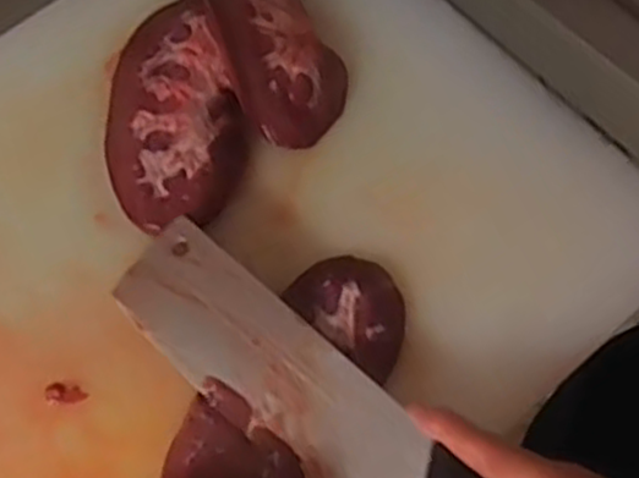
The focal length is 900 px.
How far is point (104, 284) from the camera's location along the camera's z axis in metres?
0.513

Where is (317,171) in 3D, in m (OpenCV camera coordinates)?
(-0.001, -0.041, 0.543)

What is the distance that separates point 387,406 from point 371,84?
0.211 m

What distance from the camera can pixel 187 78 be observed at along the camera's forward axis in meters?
0.555

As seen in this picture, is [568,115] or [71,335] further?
[568,115]

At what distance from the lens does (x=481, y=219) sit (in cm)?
53.4

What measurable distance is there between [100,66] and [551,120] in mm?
285

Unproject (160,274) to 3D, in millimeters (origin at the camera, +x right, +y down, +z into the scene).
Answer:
(-87, 20, 500)

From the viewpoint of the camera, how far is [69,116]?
0.564 metres

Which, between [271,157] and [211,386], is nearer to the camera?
[211,386]

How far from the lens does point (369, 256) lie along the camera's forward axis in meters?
0.520

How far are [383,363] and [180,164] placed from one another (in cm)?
16.9

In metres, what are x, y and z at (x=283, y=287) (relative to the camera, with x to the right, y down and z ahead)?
(-0.020, 0.027, 0.503)

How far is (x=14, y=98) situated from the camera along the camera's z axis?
1.881 ft

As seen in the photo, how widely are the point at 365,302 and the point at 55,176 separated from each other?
0.205 meters

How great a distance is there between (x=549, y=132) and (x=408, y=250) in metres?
0.120

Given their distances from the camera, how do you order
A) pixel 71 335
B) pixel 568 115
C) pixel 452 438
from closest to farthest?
1. pixel 452 438
2. pixel 71 335
3. pixel 568 115

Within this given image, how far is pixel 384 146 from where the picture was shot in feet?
1.815

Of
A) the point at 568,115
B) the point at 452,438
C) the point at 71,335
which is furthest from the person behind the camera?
the point at 568,115

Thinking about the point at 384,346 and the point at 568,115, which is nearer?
the point at 384,346

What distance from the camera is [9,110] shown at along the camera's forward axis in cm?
57.0

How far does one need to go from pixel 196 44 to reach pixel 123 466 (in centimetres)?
25.8

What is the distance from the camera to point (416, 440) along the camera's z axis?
451 mm
